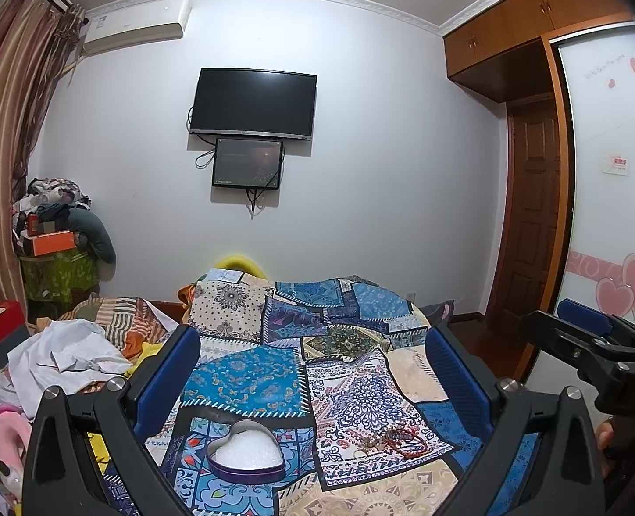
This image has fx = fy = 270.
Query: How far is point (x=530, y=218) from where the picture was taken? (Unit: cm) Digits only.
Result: 160.0
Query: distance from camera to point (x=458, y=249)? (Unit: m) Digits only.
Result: 1.965
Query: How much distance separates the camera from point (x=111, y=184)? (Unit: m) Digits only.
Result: 1.322
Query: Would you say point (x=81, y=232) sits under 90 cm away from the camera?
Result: No
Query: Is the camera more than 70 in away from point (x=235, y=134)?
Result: No
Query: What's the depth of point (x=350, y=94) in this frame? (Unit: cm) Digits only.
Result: 153.1
